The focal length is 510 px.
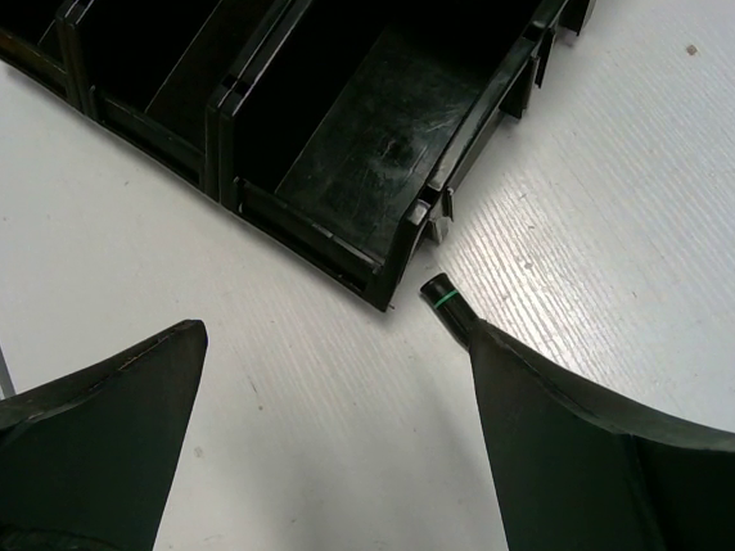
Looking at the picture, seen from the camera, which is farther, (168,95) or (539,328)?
(168,95)

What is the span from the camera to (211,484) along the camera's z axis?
0.30m

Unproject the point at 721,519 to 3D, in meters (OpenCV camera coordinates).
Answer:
(0.038, 0.026, 0.054)

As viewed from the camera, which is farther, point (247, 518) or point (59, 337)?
point (59, 337)

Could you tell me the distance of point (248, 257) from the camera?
0.32m

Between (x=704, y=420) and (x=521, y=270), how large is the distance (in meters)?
0.12

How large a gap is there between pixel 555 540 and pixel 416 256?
22.2cm

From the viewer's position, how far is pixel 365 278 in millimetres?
268

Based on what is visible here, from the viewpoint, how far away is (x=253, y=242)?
0.32 m

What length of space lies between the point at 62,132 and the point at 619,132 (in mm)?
383

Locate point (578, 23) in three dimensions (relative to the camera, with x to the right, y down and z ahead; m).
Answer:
(0.120, -0.144, 0.287)

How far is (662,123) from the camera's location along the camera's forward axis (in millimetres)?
290

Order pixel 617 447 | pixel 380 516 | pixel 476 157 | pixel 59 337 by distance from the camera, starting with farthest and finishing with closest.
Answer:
pixel 59 337
pixel 476 157
pixel 380 516
pixel 617 447

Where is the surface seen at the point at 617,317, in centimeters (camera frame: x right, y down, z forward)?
(13.6, 2.3, 27.6)

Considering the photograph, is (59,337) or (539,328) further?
(59,337)

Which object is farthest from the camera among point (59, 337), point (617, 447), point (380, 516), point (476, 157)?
point (59, 337)

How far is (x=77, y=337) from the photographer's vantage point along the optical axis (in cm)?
33.6

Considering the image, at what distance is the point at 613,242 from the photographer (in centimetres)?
28.3

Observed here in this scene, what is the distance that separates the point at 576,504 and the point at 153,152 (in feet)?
1.02

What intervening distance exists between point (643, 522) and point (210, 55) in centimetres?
37.4

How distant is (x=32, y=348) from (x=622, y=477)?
384 mm

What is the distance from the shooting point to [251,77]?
0.25 metres

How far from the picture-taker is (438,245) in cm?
30.1
